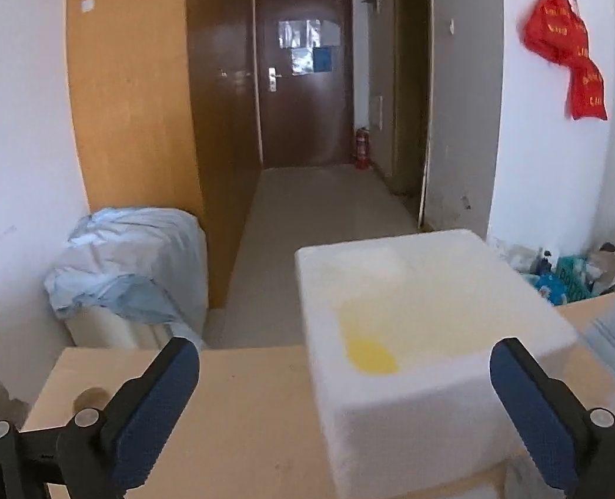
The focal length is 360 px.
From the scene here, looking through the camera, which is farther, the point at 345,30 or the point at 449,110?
the point at 345,30

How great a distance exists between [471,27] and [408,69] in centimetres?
117.6

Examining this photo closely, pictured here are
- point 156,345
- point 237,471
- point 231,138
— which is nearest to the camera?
point 237,471

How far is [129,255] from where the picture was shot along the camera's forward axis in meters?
1.182

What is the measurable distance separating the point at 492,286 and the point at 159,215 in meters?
1.402

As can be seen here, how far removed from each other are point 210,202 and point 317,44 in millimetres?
2602

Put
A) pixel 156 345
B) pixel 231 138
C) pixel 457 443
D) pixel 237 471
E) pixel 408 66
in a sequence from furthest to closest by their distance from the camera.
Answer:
pixel 408 66
pixel 231 138
pixel 156 345
pixel 237 471
pixel 457 443

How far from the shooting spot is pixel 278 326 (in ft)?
5.336

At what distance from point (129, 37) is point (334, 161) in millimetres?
2948

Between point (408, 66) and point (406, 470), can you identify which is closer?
point (406, 470)

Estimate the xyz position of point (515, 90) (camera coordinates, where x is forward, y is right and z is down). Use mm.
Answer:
(1200, 840, -653)

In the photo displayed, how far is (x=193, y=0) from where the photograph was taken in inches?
46.83

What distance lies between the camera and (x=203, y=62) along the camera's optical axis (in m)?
1.455

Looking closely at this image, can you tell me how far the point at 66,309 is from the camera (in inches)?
42.49

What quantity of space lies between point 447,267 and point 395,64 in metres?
2.729

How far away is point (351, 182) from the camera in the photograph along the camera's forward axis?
3369mm

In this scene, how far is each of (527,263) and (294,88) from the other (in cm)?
290.4

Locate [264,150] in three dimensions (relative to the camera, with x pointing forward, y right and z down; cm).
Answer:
(381.1, -48.0, -106.7)

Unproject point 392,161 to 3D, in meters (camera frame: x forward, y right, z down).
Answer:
(2.951, 0.715, -0.746)

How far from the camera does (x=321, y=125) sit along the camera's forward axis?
3713mm

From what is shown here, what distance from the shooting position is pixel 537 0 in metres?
1.001

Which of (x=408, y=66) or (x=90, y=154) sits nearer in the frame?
(x=90, y=154)

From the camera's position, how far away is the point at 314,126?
3.717 meters
